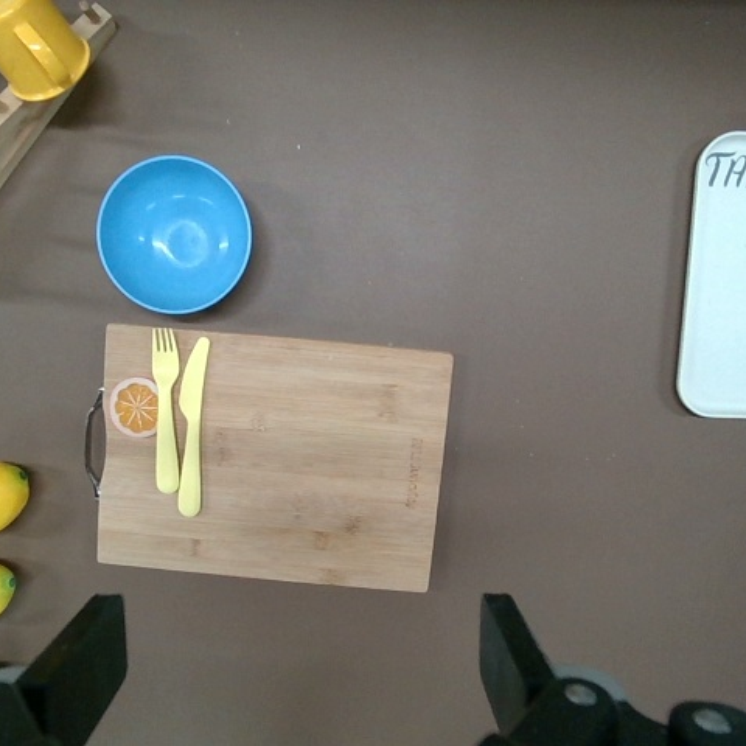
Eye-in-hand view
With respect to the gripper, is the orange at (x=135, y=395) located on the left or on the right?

Left.

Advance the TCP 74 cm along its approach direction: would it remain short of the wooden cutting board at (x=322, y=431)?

No.

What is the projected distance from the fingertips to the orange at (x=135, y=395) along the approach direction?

40.5 cm.

